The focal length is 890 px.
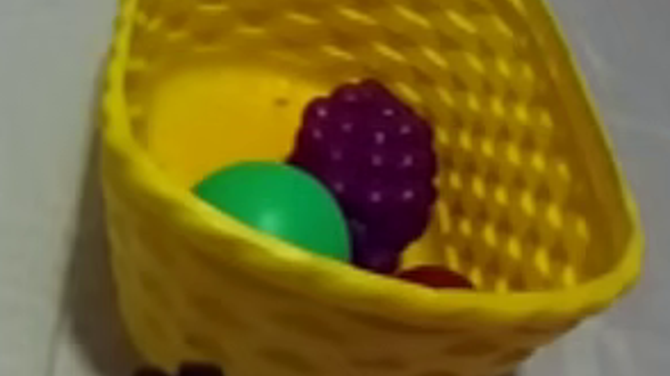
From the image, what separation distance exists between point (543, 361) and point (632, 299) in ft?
0.247

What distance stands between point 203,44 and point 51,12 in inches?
3.23

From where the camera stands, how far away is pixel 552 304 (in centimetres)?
22.5

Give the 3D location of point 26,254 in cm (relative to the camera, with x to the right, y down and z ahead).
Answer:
(-11.3, 2.4, 31.2)

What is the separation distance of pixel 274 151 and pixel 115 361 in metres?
0.131

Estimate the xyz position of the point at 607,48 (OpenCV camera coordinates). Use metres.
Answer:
(0.184, -0.092, 0.572)

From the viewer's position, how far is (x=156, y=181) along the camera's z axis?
0.709 feet

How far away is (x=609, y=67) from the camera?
0.557 m

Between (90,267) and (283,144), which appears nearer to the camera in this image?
(90,267)

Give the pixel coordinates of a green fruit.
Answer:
(274,206)

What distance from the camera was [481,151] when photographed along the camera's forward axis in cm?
37.5

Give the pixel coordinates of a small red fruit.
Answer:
(431, 279)

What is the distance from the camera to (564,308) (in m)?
0.226

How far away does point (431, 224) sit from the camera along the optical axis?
381mm

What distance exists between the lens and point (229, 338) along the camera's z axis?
0.779 ft

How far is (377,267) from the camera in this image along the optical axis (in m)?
0.334

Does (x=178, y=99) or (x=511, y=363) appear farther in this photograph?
(x=178, y=99)

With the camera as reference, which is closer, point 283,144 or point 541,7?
point 541,7

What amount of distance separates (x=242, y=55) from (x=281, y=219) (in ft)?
0.469
